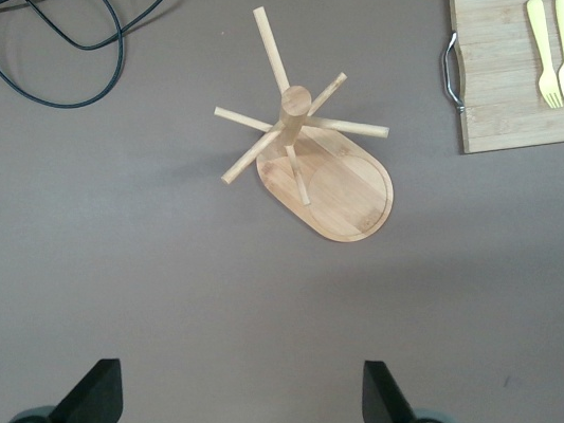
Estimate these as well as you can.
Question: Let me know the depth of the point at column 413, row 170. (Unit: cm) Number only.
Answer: 62.6

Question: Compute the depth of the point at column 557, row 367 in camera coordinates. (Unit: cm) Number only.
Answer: 63.8

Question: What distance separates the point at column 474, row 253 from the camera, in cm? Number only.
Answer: 63.1

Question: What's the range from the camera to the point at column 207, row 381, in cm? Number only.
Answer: 62.2

